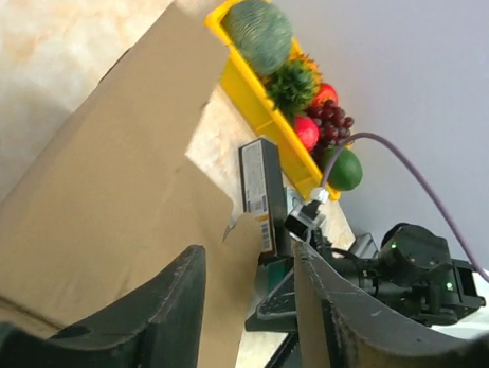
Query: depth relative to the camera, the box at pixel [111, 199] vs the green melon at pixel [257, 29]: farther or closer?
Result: closer
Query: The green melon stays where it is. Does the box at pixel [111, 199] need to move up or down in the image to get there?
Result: up
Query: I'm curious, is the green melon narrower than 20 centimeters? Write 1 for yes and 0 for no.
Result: 1
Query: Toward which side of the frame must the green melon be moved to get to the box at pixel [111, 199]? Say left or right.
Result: left
